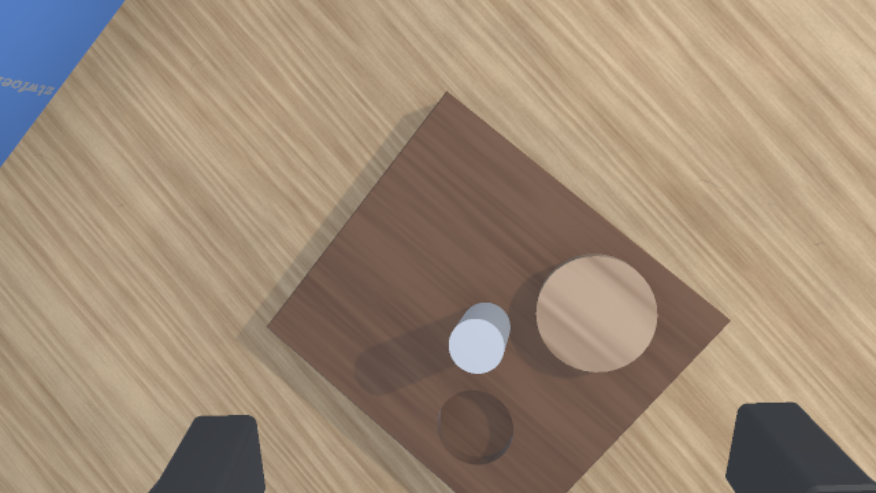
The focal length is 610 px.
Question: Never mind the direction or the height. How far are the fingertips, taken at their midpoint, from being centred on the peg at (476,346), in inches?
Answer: 0.4

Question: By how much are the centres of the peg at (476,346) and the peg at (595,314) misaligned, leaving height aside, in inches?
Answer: 1.3

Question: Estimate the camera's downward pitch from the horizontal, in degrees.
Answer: 78

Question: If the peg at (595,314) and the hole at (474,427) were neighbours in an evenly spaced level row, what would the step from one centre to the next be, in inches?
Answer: 2.0

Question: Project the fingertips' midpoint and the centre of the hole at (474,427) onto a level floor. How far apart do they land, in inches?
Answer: 1.4

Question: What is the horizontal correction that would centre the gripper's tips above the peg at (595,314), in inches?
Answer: 0.8

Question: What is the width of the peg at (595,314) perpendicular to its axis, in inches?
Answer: 1.3

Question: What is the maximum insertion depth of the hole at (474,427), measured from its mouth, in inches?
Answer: 0.2

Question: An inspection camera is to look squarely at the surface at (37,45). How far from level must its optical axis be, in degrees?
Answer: 0

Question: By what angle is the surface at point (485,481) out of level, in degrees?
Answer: 0

